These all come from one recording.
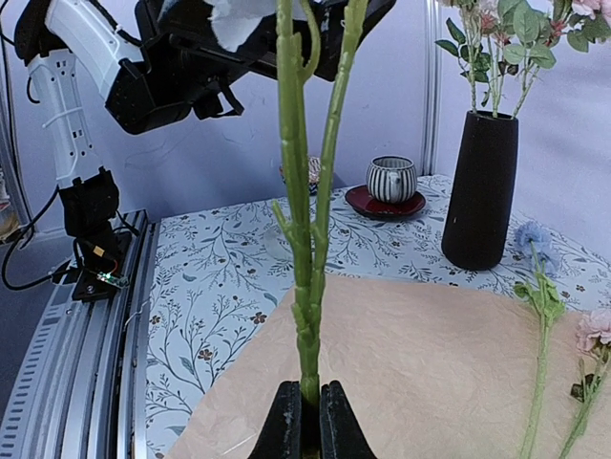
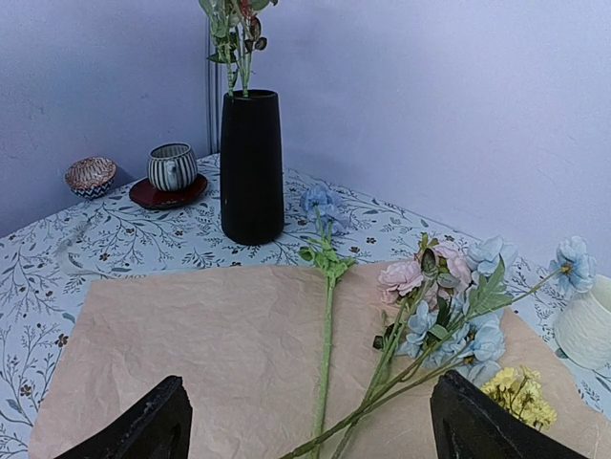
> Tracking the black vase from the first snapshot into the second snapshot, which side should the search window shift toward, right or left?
left
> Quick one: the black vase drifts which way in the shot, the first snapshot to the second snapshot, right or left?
left
